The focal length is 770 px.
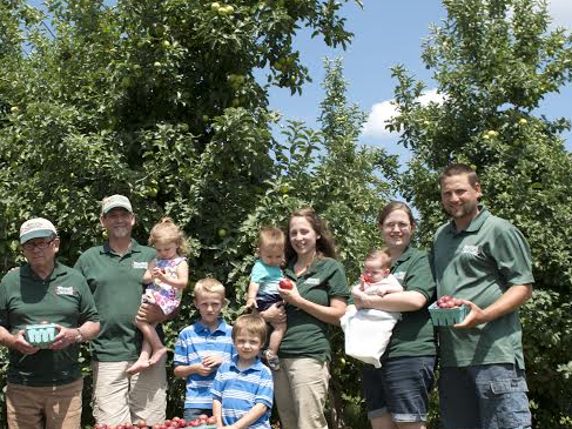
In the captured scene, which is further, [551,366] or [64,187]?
[551,366]

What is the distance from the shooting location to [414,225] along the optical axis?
5815 mm

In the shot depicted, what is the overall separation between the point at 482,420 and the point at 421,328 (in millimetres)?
743

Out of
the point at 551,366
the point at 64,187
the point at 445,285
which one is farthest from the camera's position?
the point at 551,366

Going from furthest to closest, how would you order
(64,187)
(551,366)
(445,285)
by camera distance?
(551,366)
(64,187)
(445,285)

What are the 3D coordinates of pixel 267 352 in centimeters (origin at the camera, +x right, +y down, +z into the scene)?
(-14, 104, 580)

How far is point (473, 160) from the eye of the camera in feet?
39.3

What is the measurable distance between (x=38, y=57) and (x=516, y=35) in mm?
7610

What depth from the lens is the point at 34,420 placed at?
5573 millimetres

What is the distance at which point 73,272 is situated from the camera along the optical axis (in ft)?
18.6

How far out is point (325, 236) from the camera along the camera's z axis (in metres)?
6.02

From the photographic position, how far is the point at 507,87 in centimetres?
1180

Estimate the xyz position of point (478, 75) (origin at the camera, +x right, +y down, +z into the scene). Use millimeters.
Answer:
(2862, -2070, 11953)

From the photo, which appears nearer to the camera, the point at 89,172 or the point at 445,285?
the point at 445,285

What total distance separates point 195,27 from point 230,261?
214 cm

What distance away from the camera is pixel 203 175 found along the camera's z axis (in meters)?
6.78

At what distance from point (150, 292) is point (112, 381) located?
2.43 feet

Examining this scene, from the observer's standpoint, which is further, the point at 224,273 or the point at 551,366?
the point at 551,366

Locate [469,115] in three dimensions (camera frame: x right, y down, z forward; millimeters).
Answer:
(2739, -1481, 11995)

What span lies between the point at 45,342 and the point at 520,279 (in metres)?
3.18

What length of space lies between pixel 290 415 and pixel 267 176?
7.47ft

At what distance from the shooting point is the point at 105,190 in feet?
22.3

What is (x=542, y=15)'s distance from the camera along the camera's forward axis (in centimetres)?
1223
